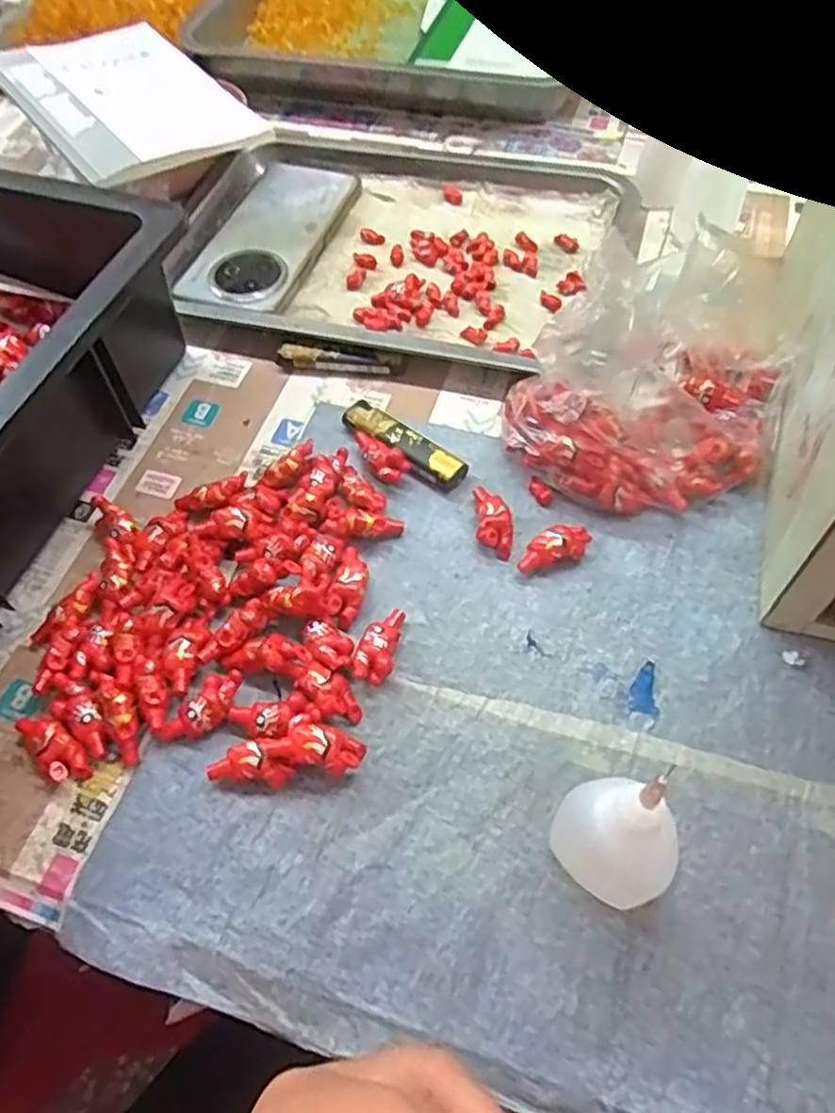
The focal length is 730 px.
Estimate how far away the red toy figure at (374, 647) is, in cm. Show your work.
Opposite edges: (396, 609), (376, 686)
Actual span ≈ 3.8 cm
Span in the image = √((396 − 376)² + (686 − 609)²) = 80 px
Distance = focal length × actual span / span in the image = 730 × 3.8 / 80 = 34.7 cm
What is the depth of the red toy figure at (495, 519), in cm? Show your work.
Opposite edges: (492, 493), (498, 559)
Actual span ≈ 3.5 cm
Span in the image = √((498 − 492)² + (559 − 493)²) = 66 px
Distance = focal length × actual span / span in the image = 730 × 3.5 / 66 = 38.7 cm
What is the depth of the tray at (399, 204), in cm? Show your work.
Opposite edges: (206, 193), (629, 230)
Actual span ≈ 29.7 cm
Span in the image = √((629 − 206)² + (230 − 193)²) = 425 px
Distance = focal length × actual span / span in the image = 730 × 29.7 / 425 = 51.0 cm
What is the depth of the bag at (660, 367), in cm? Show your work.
Opposite edges: (617, 233), (617, 515)
Actual span ≈ 15.0 cm
Span in the image = 515 − 233 = 282 px
Distance = focal length × actual span / span in the image = 730 × 15.0 / 282 = 38.8 cm
